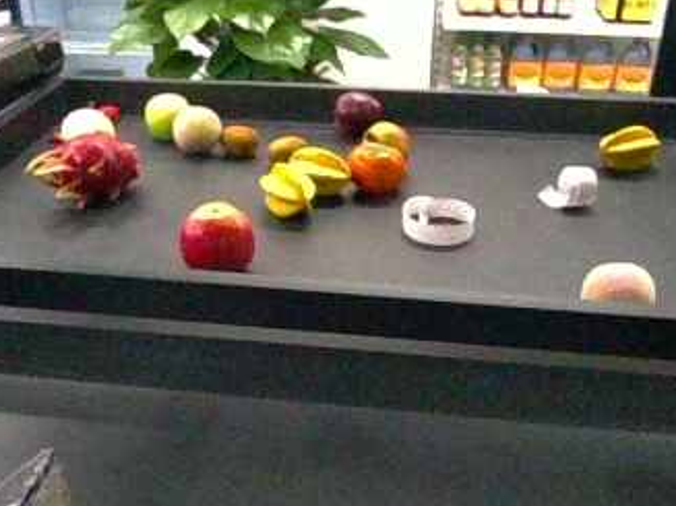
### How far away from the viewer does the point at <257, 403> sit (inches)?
32.0 in

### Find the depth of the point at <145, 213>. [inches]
46.5 in

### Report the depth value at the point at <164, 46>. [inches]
89.8 in

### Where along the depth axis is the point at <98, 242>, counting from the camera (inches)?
43.1 in

